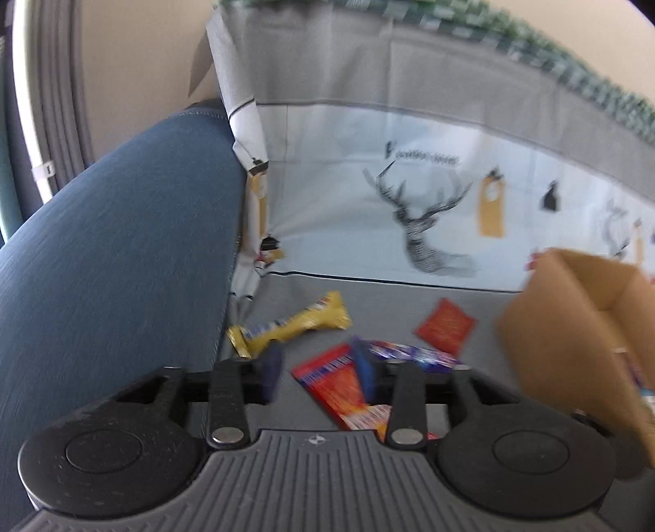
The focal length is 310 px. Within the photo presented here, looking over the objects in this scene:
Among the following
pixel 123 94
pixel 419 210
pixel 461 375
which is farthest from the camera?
pixel 123 94

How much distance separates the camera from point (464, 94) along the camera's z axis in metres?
0.413

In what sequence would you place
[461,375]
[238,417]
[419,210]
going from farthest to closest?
[419,210]
[461,375]
[238,417]

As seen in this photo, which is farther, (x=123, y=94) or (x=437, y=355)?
(x=123, y=94)

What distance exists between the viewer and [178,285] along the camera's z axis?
186mm

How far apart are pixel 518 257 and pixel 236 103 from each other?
52.3 cm

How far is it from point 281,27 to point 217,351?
0.452 m

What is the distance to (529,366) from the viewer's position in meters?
0.271

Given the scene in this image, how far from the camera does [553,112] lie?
41.5cm

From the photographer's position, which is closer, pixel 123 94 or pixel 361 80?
pixel 361 80

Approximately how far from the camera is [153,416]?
0.060 metres

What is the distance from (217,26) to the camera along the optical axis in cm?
30.3

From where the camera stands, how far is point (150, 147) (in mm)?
266

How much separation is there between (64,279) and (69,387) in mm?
60

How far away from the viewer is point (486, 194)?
1.562 ft

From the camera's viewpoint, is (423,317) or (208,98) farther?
(208,98)

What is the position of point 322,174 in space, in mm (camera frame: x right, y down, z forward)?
(4, -150, 449)

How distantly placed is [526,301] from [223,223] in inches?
13.62

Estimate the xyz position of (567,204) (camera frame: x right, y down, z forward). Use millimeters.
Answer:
(541, -151, 486)

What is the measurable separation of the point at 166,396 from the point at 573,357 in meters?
0.319

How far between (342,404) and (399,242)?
0.286 metres

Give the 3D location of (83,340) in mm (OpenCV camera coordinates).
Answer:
(-109, 31, 107)

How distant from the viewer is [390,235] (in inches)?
18.31
